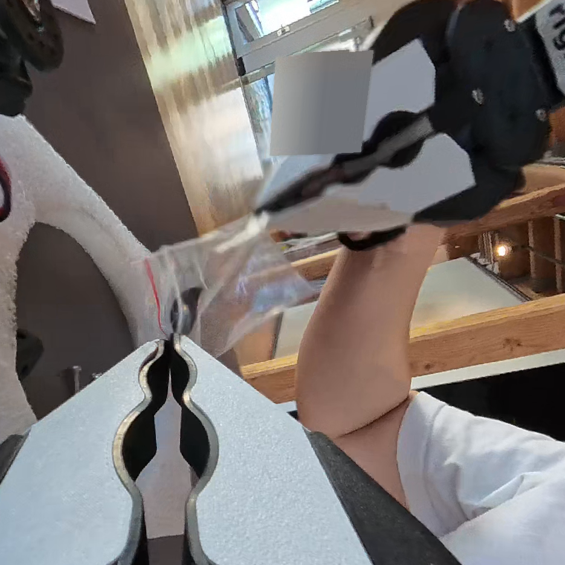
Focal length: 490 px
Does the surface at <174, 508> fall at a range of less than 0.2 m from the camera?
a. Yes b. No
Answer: a.
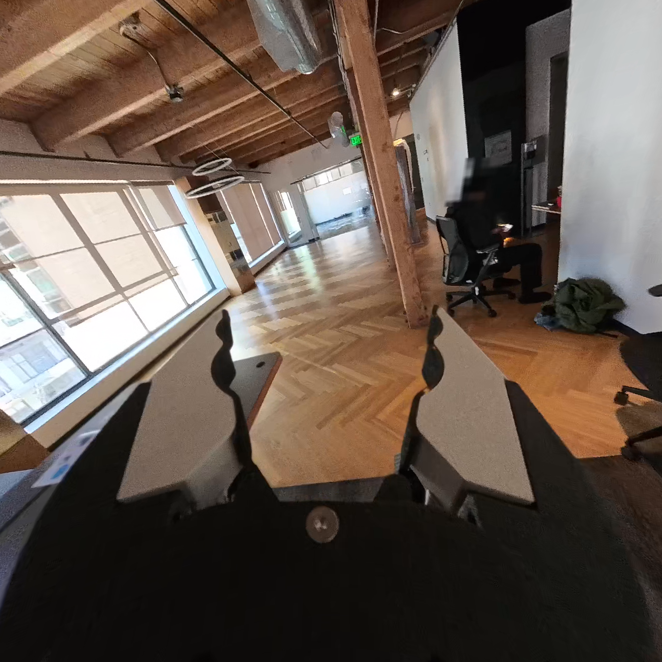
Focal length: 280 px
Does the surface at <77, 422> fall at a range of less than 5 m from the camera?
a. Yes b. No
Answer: a.
